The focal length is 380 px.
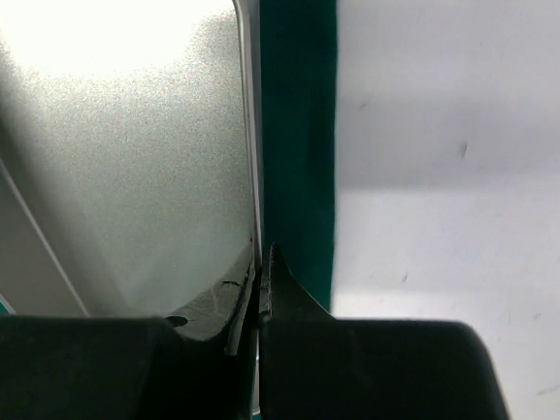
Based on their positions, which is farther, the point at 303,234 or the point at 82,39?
the point at 303,234

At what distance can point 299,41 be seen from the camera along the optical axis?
0.159 metres

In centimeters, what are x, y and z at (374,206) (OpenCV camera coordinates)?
(4.7, -0.2, 19.3)

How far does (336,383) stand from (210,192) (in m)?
0.133

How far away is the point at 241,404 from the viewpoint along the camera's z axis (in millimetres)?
72

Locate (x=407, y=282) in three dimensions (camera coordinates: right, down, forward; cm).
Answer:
(7.0, 4.0, 21.2)

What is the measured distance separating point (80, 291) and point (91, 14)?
0.139m

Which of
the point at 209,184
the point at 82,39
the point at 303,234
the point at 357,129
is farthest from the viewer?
the point at 303,234

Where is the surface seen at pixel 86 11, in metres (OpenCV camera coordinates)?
(-0.064, -0.066, 0.123)

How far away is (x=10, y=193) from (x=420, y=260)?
0.202 m

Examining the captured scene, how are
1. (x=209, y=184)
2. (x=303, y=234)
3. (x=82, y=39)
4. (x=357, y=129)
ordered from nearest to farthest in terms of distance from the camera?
(x=82, y=39)
(x=209, y=184)
(x=357, y=129)
(x=303, y=234)

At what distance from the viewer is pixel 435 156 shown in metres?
0.182

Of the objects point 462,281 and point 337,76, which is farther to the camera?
point 462,281

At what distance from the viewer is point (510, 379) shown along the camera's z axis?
0.794ft

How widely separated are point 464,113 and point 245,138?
10.4 cm

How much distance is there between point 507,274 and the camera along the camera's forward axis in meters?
0.210

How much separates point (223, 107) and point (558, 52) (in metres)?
0.148

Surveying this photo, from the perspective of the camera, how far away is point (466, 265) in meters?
0.208

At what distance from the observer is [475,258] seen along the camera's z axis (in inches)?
8.10

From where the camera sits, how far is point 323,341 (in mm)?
33

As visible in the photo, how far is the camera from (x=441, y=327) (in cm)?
3.4

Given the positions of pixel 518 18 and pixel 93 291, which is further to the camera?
pixel 93 291

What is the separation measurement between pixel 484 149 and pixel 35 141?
7.85 inches
